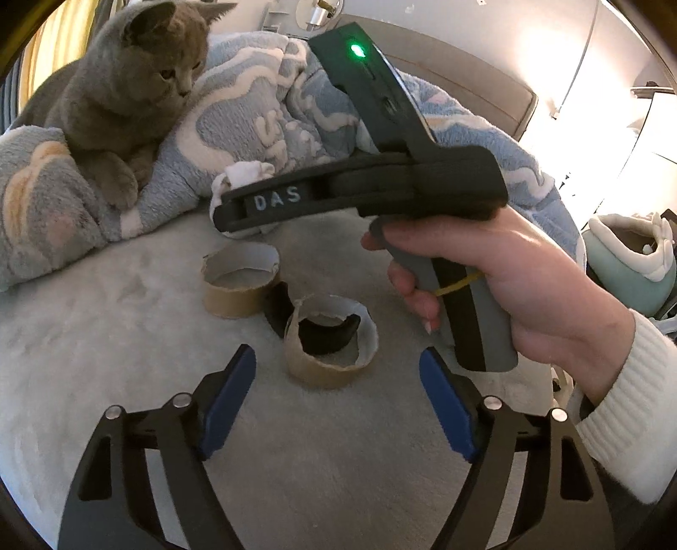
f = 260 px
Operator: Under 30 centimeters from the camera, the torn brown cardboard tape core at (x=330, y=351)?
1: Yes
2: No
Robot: 1: Yes
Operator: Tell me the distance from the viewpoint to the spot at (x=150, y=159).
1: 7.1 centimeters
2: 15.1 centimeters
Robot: 2: 15.1 centimeters
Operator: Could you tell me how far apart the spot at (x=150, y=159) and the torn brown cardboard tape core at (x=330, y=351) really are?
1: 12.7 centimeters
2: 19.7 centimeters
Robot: 2: 19.7 centimeters
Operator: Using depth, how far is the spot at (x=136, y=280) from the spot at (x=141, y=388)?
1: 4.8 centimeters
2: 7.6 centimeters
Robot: 2: 7.6 centimeters
